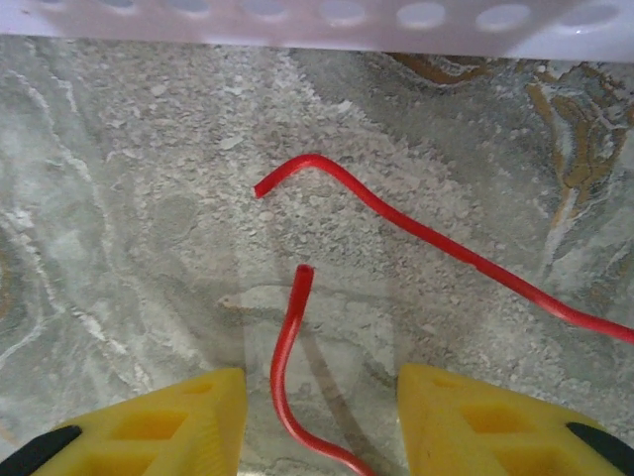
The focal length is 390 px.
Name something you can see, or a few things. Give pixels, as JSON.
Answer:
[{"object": "red cable", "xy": [285, 357]}]

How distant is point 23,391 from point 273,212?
0.262 feet

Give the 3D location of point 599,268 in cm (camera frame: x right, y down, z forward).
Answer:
(6.8, 0.7, 9.2)

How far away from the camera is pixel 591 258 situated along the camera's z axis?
9.2 centimetres

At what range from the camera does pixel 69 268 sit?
98mm

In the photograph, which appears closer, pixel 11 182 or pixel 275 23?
pixel 275 23

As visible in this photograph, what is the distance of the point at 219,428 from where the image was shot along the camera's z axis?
2.86 inches

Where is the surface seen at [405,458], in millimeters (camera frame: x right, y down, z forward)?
(21, 54, 95)

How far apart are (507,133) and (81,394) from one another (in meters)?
0.12

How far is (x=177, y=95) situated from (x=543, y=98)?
90 mm

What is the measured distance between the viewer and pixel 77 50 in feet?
0.32

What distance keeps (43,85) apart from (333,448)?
117mm

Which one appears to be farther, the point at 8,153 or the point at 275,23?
the point at 8,153

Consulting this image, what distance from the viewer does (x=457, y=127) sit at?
93 millimetres

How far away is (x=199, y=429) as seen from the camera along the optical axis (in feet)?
0.21

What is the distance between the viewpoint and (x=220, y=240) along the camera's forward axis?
96 mm

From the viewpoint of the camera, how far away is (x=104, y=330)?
0.322 feet
